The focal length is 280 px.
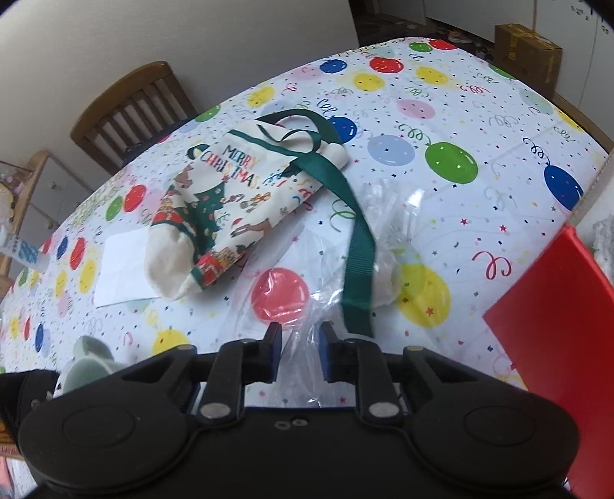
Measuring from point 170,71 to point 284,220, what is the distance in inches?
32.22

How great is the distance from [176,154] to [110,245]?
0.480ft

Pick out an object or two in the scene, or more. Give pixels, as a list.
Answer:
- green ribbon handle (355, 246)
- clear plastic bag (325, 295)

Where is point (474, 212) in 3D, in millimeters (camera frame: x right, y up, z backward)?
(134, 39, -191)

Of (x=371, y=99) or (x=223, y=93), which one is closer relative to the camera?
(x=371, y=99)

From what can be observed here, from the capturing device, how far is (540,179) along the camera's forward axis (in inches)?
7.16

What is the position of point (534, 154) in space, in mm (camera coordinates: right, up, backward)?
(227, 104, -193)

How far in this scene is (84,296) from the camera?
28.1cm

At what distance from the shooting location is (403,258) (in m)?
0.19

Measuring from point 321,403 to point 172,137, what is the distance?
39.2 centimetres

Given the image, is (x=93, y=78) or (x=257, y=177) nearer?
(x=257, y=177)

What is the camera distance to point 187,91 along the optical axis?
0.85 metres

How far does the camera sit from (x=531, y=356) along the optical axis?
0.438 feet

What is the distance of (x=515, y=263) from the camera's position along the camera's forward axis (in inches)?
6.48

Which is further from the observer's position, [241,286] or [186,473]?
[241,286]

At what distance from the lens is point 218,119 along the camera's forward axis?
34.5 centimetres

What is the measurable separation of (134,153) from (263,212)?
0.95m

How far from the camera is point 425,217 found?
0.661 ft
